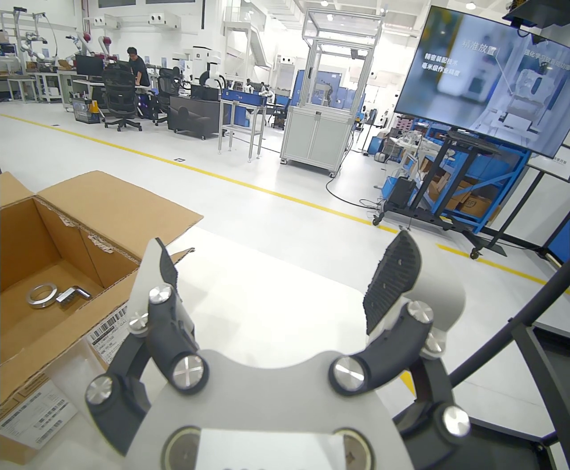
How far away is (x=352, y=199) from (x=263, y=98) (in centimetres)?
178.8

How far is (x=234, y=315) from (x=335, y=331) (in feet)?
0.66

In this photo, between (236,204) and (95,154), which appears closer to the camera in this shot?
(236,204)

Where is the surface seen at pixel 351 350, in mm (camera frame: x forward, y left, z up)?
(383, -137, -229)

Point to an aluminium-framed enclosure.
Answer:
(331, 89)

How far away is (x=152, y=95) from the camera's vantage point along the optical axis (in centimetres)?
418.4

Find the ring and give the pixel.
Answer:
(41, 295)

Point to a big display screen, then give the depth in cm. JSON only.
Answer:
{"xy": [486, 84], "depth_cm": 153.3}

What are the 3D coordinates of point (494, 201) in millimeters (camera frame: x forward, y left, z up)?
(2139, -2375, 276)

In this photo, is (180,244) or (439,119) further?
(439,119)

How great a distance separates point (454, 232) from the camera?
2.30 meters

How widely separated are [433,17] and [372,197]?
5.871 feet

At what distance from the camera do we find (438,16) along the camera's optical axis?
146.1cm

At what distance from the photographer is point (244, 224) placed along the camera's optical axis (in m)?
1.80

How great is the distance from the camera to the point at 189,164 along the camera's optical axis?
2.75 metres

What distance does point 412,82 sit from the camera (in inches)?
67.04

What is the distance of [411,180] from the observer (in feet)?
6.81

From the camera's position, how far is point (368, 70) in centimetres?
252.4

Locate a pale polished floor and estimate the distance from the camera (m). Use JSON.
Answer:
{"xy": [146, 155], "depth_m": 2.808}

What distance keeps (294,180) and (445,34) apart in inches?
76.81

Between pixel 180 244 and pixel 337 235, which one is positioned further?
pixel 337 235
